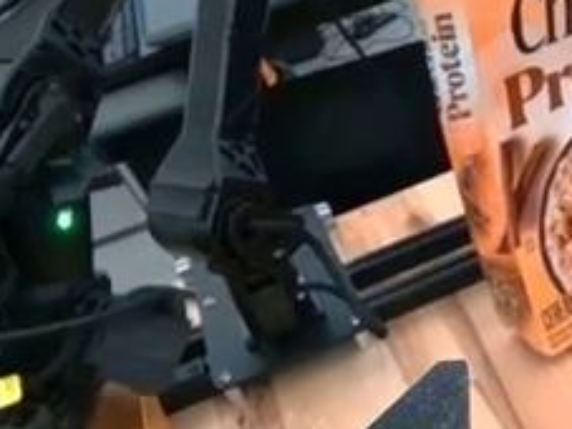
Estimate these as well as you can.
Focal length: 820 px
Of pixel (341,157) and pixel (152,268), the lower depth value goes to pixel (341,157).
In this image, the depth of pixel (331,92) is roughly 158.4 centimeters.
The distance from the camera to pixel (162,352) is 53.4 centimeters.
From where the picture was taken, pixel (124,372) is about 53.1 centimeters away.
The range from the camera to pixel (200,170) is 57.6 centimeters.
